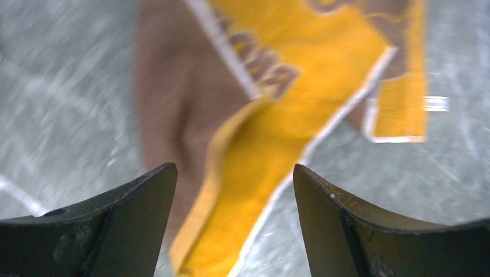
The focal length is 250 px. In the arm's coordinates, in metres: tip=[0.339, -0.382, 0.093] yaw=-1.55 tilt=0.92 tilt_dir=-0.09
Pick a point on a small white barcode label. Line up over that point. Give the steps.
Small white barcode label: at (436, 102)
Where the gripper would land: (225, 161)
Offset right in the picture ≈ 0.226 m
Offset up in the picture ≈ 0.063 m
Picture right, in the arm's axes = (cos(yaw), sin(yaw)) = (cos(-1.55), sin(-1.55)) = (0.021, -1.000)
Picture up, in the arm's axes = (-sin(yaw), cos(yaw)) = (1.000, 0.021)
Move = offset right × picture right + offset up × picture up = 0.226 × (0.021, -1.000) + 0.063 × (1.000, 0.021) = (0.068, -0.225) m
Goal = tip + move = (0.339, -0.382) + (0.068, -0.225) = (0.407, -0.607) m
Length of the move = √(0.068² + (-0.225)²) = 0.235 m
Lined up to begin with (within 0.02 m)? 0.235 ≥ 0.02, so no
